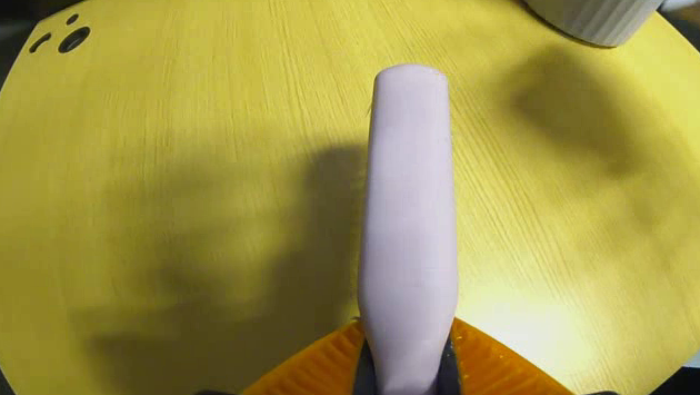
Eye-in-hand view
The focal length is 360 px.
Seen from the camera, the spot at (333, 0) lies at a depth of 26.6 cm.
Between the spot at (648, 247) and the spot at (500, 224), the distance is 12.6 cm.
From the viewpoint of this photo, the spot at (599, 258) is 18.7 cm away.
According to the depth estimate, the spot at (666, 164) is 21.0 cm from the camera.
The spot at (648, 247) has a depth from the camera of 18.8 cm.
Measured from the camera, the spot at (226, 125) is 21.9 cm away.
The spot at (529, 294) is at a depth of 18.2 cm.
